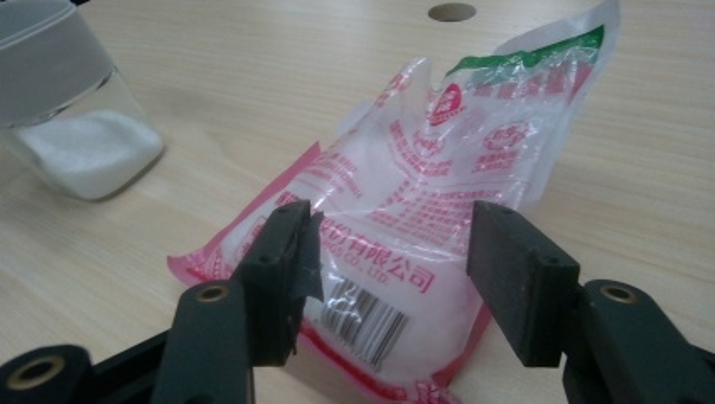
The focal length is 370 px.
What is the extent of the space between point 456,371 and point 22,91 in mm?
254

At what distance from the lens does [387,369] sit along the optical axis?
12.3 cm

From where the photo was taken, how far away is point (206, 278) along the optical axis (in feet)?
0.584

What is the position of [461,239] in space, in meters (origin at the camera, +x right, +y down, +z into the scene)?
(0.039, 0.014, 0.137)

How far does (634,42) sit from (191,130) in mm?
373

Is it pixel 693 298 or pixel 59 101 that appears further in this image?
pixel 59 101

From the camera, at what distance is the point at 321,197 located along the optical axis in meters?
0.154

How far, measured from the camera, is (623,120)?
0.806 ft

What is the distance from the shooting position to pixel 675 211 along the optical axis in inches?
7.68

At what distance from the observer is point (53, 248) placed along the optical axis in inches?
9.01

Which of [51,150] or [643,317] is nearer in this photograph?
[643,317]

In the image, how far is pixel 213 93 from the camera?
0.328 meters

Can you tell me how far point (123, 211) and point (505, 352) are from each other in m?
0.242

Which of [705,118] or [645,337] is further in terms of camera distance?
[705,118]

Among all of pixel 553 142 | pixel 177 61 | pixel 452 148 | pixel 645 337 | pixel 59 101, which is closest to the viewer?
pixel 645 337

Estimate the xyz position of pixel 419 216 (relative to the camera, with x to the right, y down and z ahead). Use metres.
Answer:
(0.025, 0.006, 0.149)

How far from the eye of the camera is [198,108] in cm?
31.4

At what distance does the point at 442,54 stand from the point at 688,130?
0.186 m

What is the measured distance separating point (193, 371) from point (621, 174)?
0.811ft

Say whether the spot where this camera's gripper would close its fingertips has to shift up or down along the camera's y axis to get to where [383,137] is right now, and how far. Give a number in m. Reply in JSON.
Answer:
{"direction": "up", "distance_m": 0.037}

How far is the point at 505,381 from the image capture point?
0.497ft

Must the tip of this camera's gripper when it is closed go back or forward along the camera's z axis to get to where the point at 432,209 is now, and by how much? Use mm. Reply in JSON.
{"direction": "forward", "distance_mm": 40}

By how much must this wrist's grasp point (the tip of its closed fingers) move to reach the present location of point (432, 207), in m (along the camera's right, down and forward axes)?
(0.023, -0.004, 0.041)

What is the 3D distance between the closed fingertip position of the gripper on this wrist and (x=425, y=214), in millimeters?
42

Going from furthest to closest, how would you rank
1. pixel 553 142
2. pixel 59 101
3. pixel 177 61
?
1. pixel 177 61
2. pixel 59 101
3. pixel 553 142

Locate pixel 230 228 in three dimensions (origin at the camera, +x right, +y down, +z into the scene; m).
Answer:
(-0.065, 0.014, 0.188)

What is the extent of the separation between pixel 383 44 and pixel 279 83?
0.354ft
